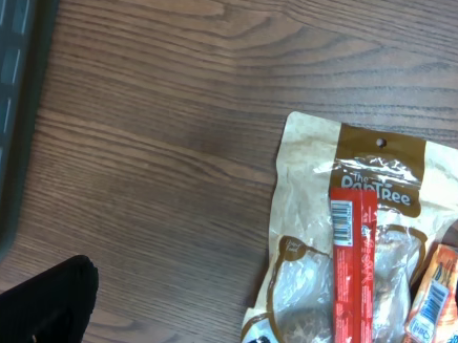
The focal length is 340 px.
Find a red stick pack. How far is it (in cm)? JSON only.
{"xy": [352, 201], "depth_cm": 24.6}
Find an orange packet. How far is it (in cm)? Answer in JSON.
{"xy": [432, 325], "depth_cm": 24.9}
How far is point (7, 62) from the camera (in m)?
0.233
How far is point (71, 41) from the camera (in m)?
0.285
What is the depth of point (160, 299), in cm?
29.7
